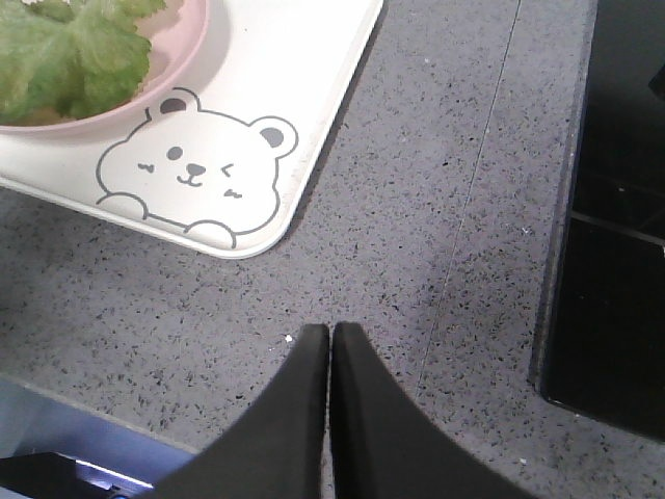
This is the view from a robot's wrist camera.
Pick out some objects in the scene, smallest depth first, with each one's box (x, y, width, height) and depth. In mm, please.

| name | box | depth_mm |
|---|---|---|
| black stove | [541, 0, 124, 440] | 273 |
| white bear cutting board | [0, 0, 382, 258] | 322 |
| green lettuce | [0, 0, 165, 124] | 324 |
| pink bowl | [0, 0, 211, 136] | 361 |

